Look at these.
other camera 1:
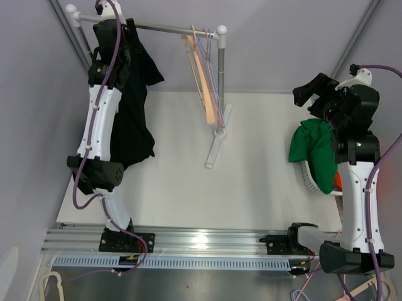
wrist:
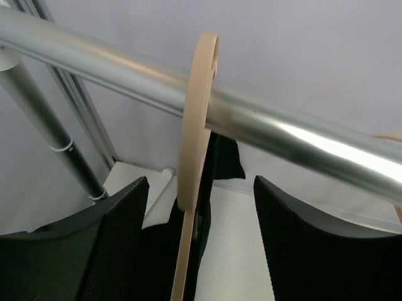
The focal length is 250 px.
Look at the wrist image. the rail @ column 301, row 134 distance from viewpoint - 86 millimeters
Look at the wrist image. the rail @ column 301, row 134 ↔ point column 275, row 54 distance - 275 millimeters
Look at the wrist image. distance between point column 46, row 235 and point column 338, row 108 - 400 millimeters
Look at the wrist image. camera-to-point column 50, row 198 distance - 488 millimeters
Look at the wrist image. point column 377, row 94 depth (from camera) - 333 millimeters
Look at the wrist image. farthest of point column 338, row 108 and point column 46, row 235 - point column 338, row 108
